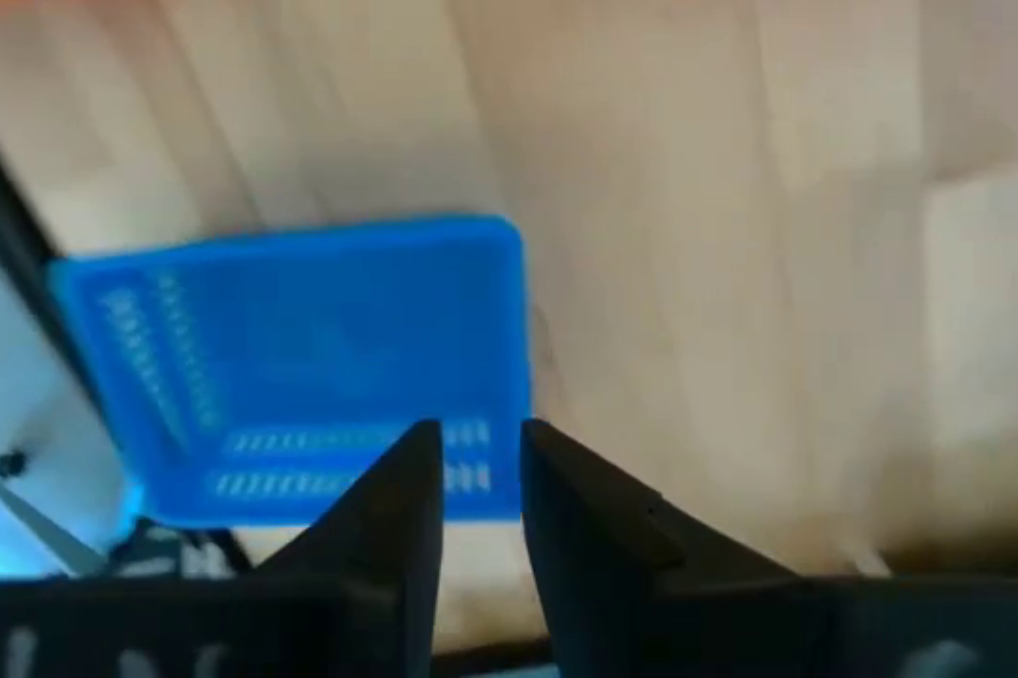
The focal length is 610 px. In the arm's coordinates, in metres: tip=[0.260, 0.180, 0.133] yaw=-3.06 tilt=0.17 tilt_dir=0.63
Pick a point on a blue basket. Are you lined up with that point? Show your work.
Blue basket: at (276, 345)
Where the gripper would land: (508, 226)
Gap right in the picture ≈ -0.097 m
Gap up in the picture ≈ -0.054 m
Picture right, in the arm's axes = (cos(yaw), sin(yaw)) = (cos(-3.06), sin(-3.06)) = (-0.997, -0.082)
Picture up, in the arm's axes = (-sin(yaw), cos(yaw)) = (0.082, -0.997)
Move = gap right * picture right + gap up * picture up = -0.097 * (-0.997, -0.082) + (-0.054) * (0.082, -0.997) = (0.092, 0.062) m
Goal = tip + move = (0.260, 0.180) + (0.092, 0.062) = (0.352, 0.242) m
Distance to move = sqrt(0.092^2 + 0.062^2) = 0.111 m
Lined up (within 0.02 m)? 0.111 >= 0.02, so no
